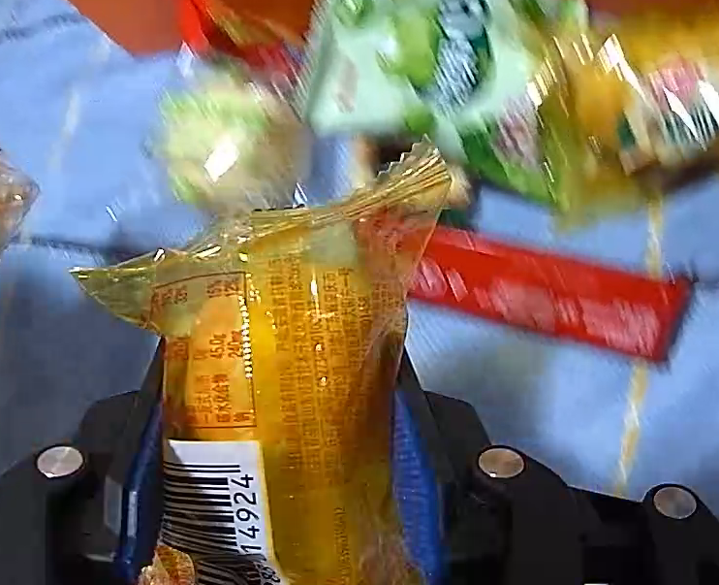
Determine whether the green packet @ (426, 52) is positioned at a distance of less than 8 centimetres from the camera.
no
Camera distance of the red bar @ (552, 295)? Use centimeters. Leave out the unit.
19.5
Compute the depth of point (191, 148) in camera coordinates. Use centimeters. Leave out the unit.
23.6
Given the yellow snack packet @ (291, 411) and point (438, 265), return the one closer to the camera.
yellow snack packet @ (291, 411)
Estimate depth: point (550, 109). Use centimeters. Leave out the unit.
20.0
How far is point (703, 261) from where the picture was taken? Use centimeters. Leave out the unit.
19.1
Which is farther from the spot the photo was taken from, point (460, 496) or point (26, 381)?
point (26, 381)
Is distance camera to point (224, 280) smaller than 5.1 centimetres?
no
